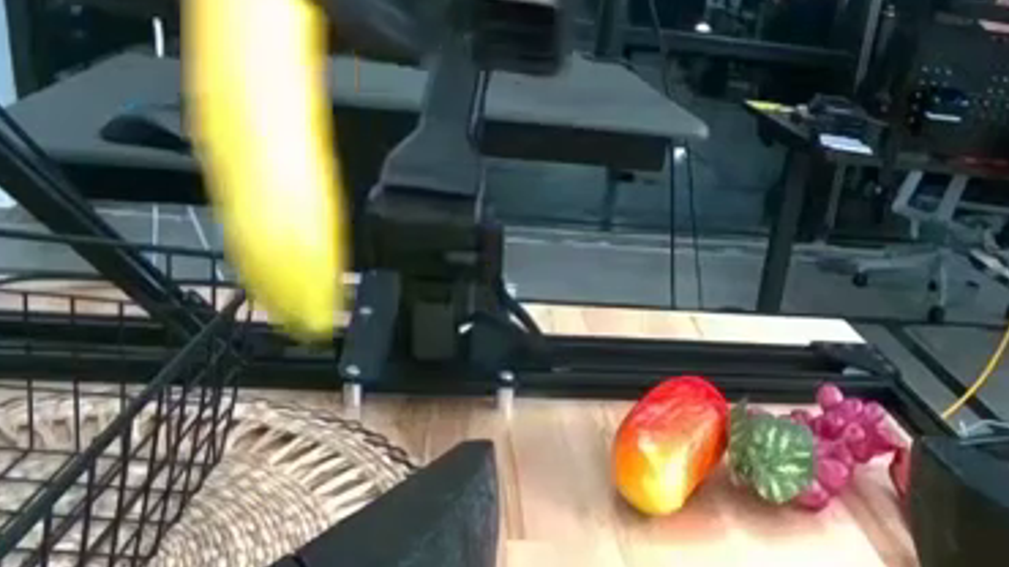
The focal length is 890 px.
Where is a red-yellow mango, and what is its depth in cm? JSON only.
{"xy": [672, 442], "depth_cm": 53.5}
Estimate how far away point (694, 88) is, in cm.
369.3
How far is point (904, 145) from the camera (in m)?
2.27
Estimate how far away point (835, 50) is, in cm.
372.5
